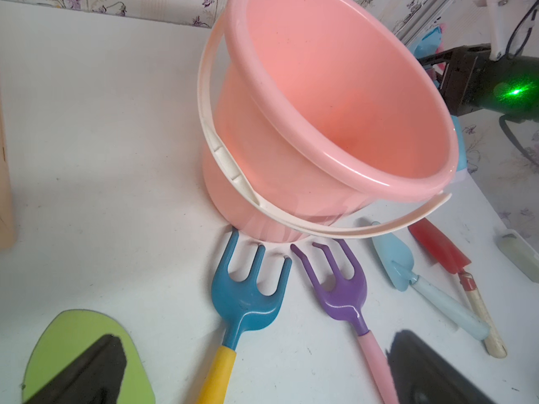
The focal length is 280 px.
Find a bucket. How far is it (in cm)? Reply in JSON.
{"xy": [326, 93], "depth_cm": 33.5}
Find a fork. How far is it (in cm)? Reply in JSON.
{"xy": [343, 301], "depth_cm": 31.4}
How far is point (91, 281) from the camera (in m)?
0.237
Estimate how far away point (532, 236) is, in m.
0.648
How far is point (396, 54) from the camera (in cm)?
28.0
